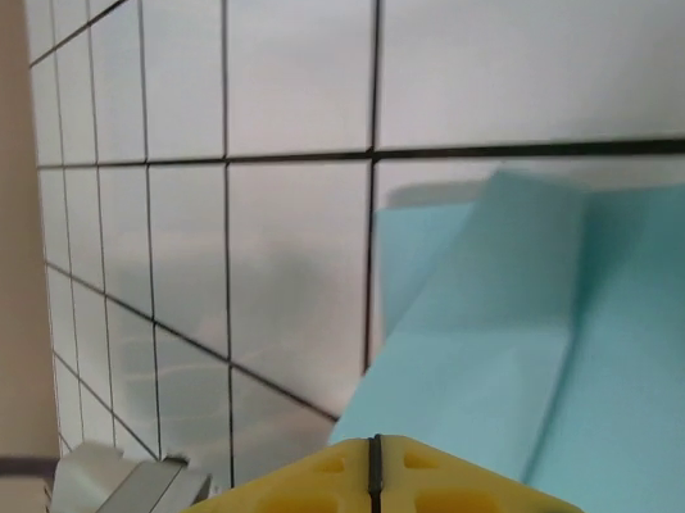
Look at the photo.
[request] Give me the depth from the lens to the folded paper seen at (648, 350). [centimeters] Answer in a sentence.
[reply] The z-distance from the camera to the folded paper seen at (648, 350) is 10.8 centimetres.
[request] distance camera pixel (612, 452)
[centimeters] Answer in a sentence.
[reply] The depth of pixel (612, 452) is 11.6 centimetres.
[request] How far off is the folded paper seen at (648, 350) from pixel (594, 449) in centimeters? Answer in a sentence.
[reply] The folded paper seen at (648, 350) lies at a distance from pixel (594, 449) of about 2.9 centimetres.
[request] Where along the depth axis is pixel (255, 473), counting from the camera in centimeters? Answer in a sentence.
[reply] In camera coordinates, pixel (255, 473) has a depth of 24.8 centimetres.
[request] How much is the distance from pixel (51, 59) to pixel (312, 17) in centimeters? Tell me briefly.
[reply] Straight-line distance, pixel (51, 59) to pixel (312, 17): 38.3 centimetres.
